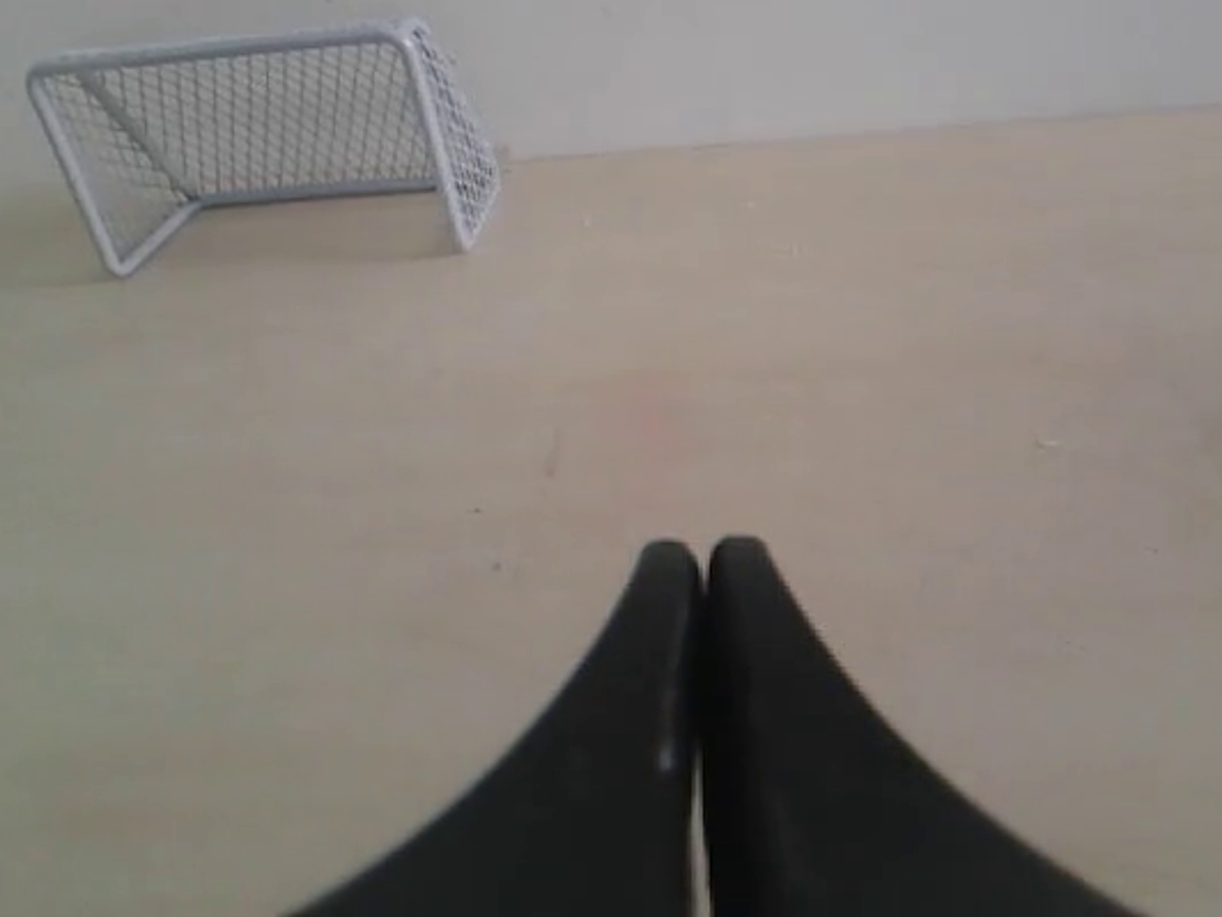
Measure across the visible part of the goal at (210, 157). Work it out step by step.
Actual span ≈ 22.2 cm
Edges: (62, 172), (480, 130)
Apparent span = √((480 - 62)² + (172 - 130)²) = 420 px
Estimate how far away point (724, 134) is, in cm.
68.8
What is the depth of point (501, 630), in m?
0.375
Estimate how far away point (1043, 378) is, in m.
0.454
